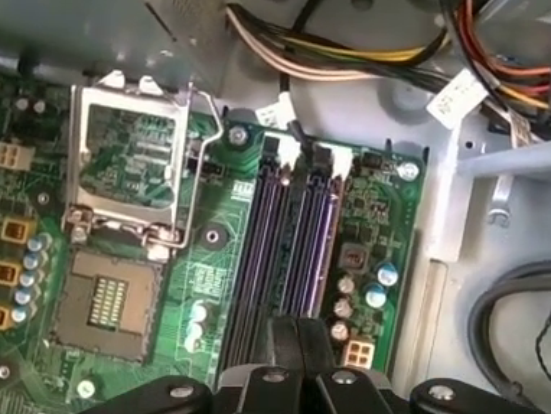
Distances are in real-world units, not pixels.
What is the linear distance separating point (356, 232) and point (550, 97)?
0.090 metres

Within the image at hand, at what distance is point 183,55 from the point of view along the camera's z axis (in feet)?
0.570

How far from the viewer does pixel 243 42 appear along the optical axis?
230 mm

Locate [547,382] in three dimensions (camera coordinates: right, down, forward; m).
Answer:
(0.116, 0.075, 0.251)

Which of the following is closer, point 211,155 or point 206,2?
point 206,2

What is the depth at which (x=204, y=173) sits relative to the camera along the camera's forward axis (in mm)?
231

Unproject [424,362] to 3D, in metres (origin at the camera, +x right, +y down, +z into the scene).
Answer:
(0.064, 0.067, 0.253)

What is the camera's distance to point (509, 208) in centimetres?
25.2

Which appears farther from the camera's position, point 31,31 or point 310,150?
point 310,150

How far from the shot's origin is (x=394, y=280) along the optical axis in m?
0.231

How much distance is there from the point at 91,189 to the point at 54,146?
0.085 ft

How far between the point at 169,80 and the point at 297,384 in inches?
5.27

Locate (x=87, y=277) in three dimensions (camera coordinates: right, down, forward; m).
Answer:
(-0.079, 0.030, 0.240)

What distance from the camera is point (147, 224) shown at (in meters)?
0.236

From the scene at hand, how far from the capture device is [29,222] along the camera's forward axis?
9.33 inches

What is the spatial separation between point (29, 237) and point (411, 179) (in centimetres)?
16.2

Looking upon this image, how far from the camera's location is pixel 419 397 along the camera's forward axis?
113 mm

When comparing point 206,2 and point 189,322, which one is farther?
point 189,322

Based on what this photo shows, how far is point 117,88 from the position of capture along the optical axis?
0.215 metres

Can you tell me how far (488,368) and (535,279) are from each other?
4.2 centimetres
